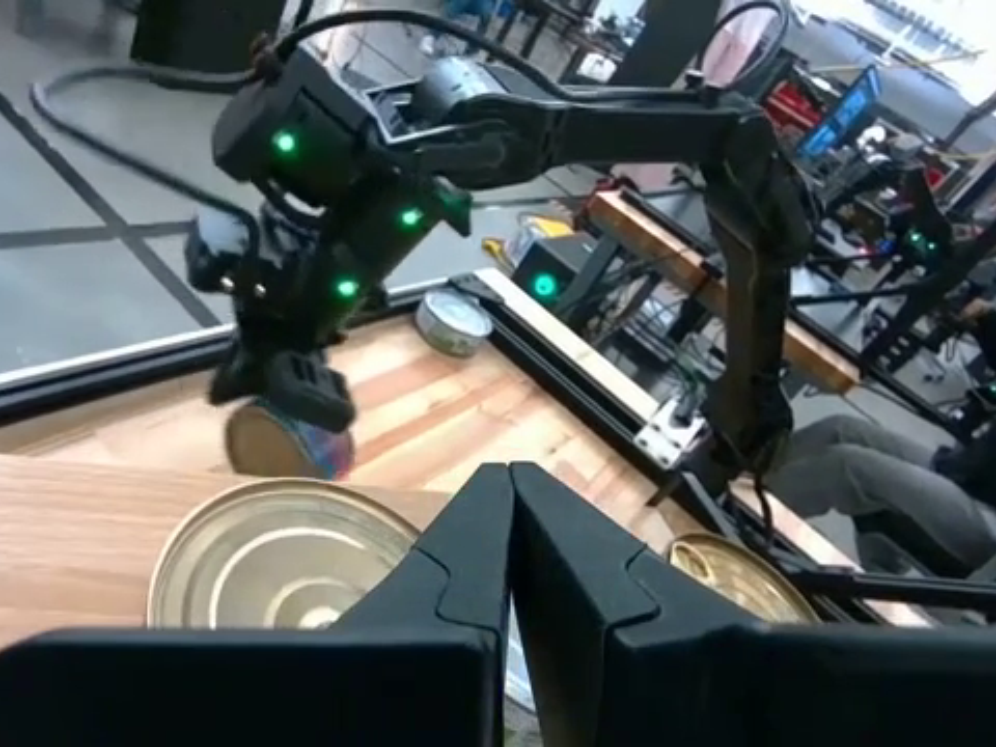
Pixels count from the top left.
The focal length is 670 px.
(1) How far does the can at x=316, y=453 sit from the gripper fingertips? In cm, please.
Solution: 31.7
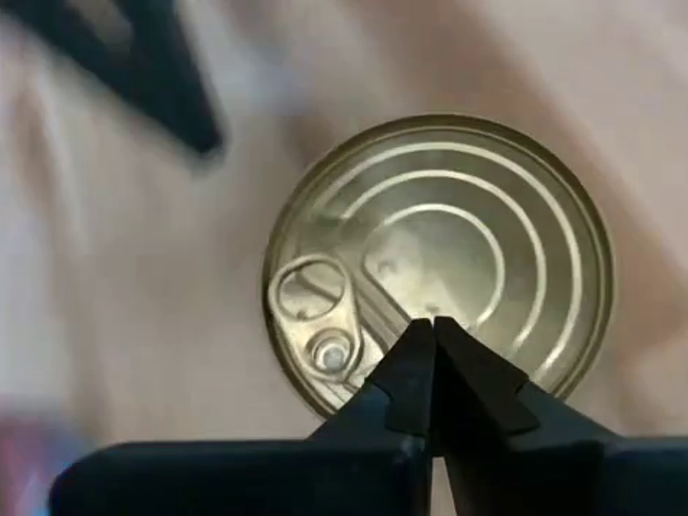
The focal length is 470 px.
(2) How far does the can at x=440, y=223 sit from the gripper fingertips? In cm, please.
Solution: 3.1
